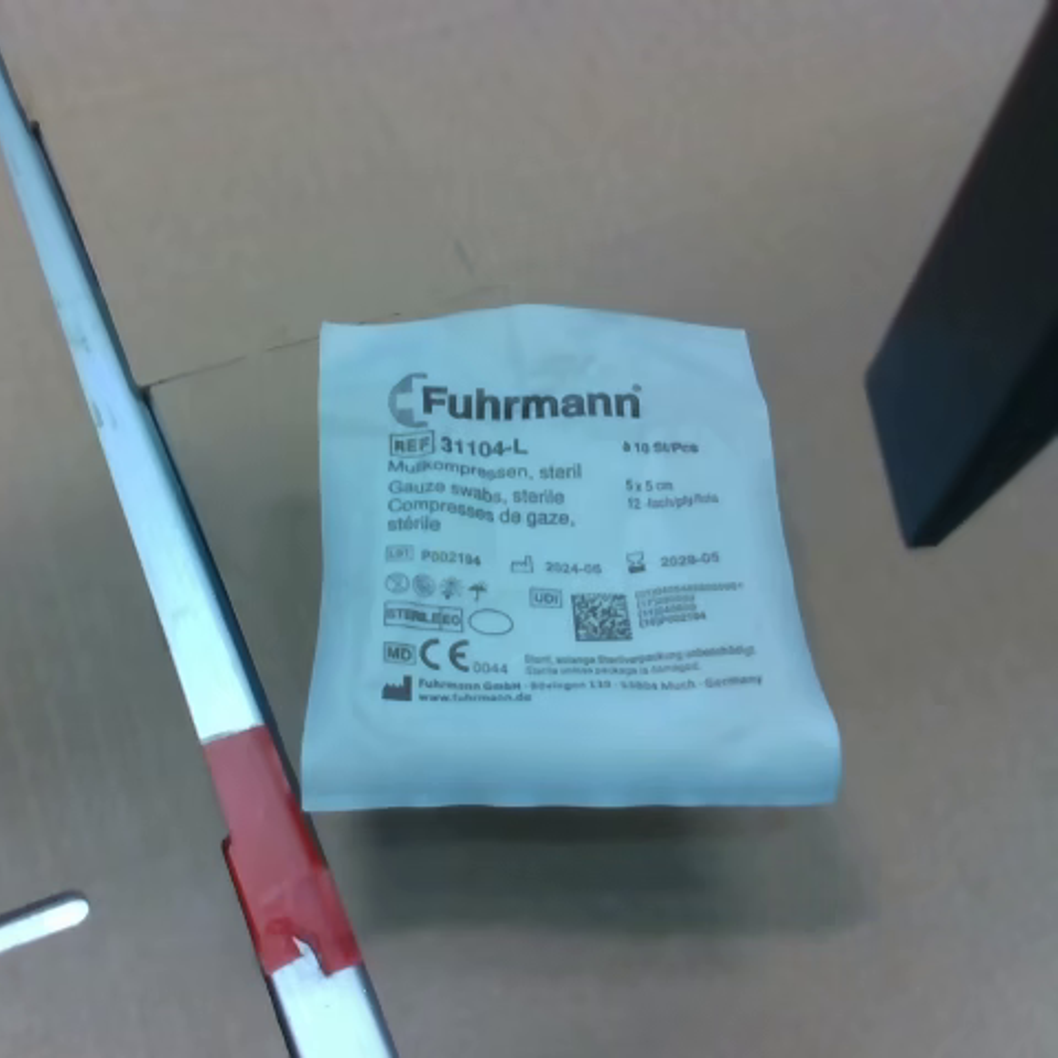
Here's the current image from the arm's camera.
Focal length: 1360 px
Query: Horizontally in the photo, is the path from the small square white cotton packet to the white strip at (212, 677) to the right or to the left?
Result: left
Query: So the gripper opens to 4.8 cm. Is the small square white cotton packet narrow enough for it?
Result: no
